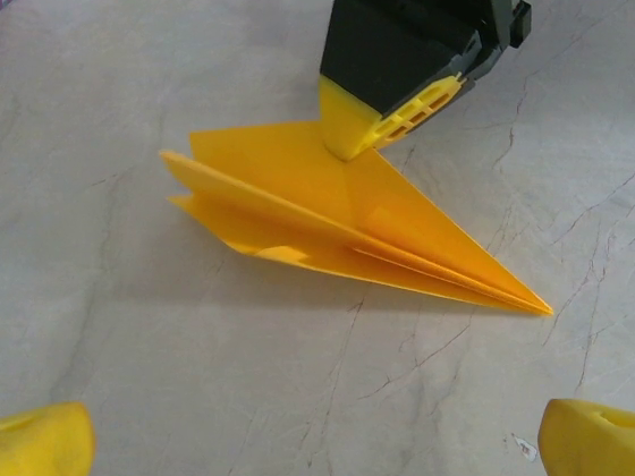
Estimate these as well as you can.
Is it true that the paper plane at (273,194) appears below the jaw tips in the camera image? no
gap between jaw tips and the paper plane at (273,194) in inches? 6.2
